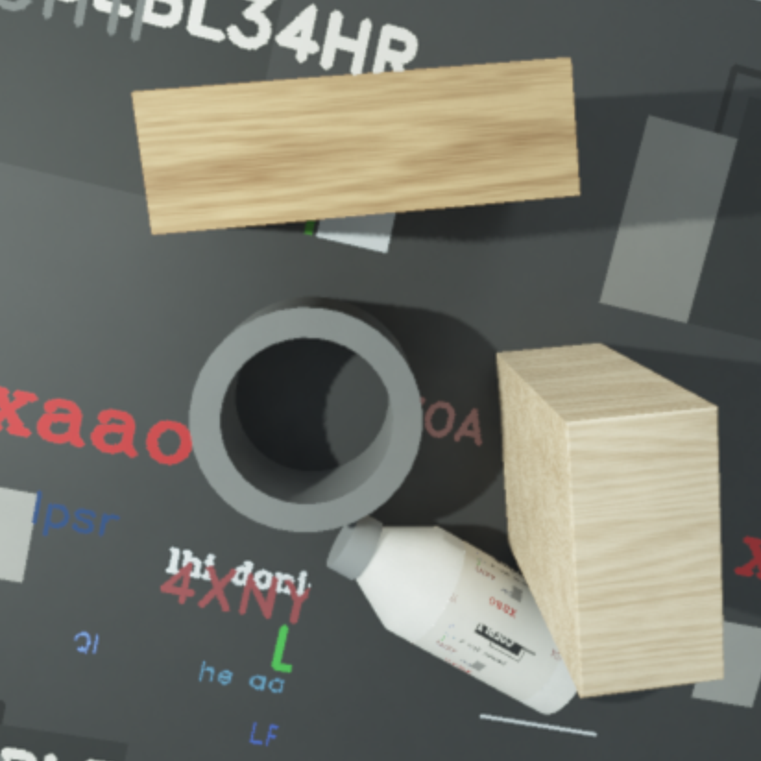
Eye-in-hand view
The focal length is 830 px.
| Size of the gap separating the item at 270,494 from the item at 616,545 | 0.043 metres |
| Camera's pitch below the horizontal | 78° |
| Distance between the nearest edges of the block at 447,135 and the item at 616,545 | 0.076 metres |
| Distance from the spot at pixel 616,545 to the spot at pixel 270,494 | 0.162 metres |
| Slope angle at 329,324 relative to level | 0° |
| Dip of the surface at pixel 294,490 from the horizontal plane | 90° |
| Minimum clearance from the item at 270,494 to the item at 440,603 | 0.004 metres |
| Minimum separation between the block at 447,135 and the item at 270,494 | 0.038 metres |
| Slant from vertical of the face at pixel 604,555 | 90° |
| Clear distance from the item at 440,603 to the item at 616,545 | 0.005 metres |
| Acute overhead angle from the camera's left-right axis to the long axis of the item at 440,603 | 32° |
